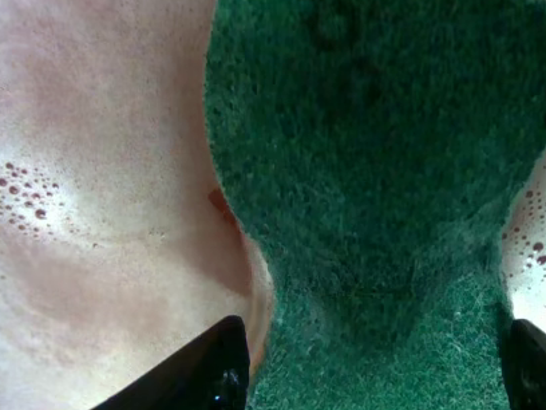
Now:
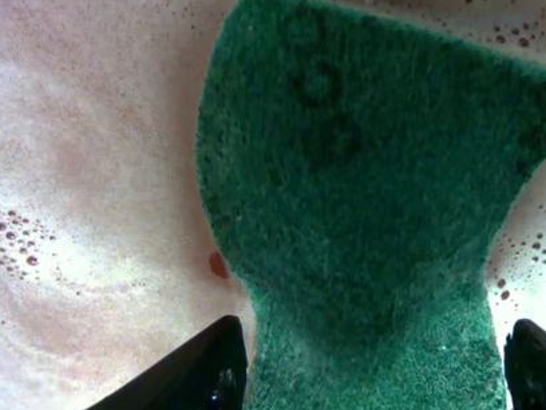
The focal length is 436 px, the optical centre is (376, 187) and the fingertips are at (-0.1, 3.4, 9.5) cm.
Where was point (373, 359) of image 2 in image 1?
[391, 326]
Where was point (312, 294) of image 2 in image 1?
[327, 255]
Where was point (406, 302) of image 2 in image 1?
[425, 265]
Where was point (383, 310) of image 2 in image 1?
[402, 273]
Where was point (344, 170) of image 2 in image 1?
[362, 120]
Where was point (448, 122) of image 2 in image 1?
[474, 68]
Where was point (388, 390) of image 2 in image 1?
[406, 358]
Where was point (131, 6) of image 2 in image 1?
out of view
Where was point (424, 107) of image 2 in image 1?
[449, 50]
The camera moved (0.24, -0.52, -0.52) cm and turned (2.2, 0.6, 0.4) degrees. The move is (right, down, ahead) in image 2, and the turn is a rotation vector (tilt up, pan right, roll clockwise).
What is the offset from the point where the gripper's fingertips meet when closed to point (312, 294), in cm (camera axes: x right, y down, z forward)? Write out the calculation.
Match in image 1: (327, 255)
Lens distortion: small
With the camera's turn undone = (327, 255) rotated by (-2.2, -0.6, -0.4) degrees = (323, 273)
Parallax in y = 273 − 294 = -21 px
Pixels from centre = 273 − 187 = 86 px
Depth = (focal length × move down − pixels from centre × move ahead) / parallax = (436 × (-0.52) − 86 × (-0.52)) / (-21) = (-226.72 − (-44.72)) / (-21) = -182 / (-21) = 8.7 cm
Right of the camera = (x − centre x) × depth / focal length = (312 − 376) × 8.7 / 436 = -1.3 cm
Down from the camera = (y − centre y) × depth / focal length = (294 − 187) × 8.7 / 436 = 2.1 cm
Offset = (right, down, depth) − fingertips = (-1.3, 2.1, 8.7) − (-0.1, 3.4, 9.5) = (-1.2, -1.3, -0.8) cm
Between the fingers? maybe
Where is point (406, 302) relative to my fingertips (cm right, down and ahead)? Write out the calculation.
Match in image 1: (425, 265)
Lens distortion: small
With the camera's turn undone = (425, 265) rotated by (-2.2, -0.6, -0.4) degrees = (421, 282)
Parallax in y = 282 − 302 = -20 px
Pixels from centre = 282 − 187 = 95 px
Depth = (focal length × move down − pixels from centre × move ahead) / parallax = (436 × (-0.52) − 95 × (-0.52)) / (-20) = (-226.72 − (-49.4)) / (-20) = -177.32 / (-20) = 8.9 cm
Right of the camera = (x − centre x) × depth / focal length = (406 − 376) × 8.9 / 436 = 0.6 cm
Down from the camera = (y − centre y) × depth / focal length = (302 − 187) × 8.9 / 436 = 2.3 cm
Offset = (right, down, depth) − fingertips = (0.6, 2.3, 8.9) − (-0.1, 3.4, 9.5) = (0.7, -1.1, -0.6) cm
Between the fingers? maybe
